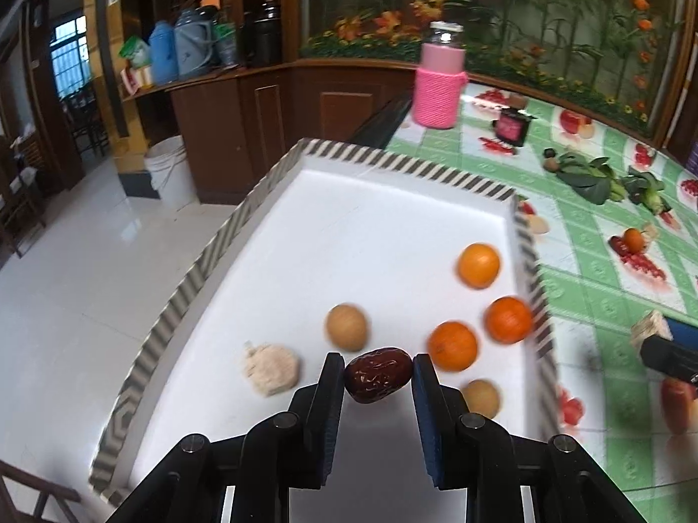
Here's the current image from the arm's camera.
Need the farther of the tan round fruit located at (345, 323) and the white tray from the camera.
(a) the white tray (b) the tan round fruit

a

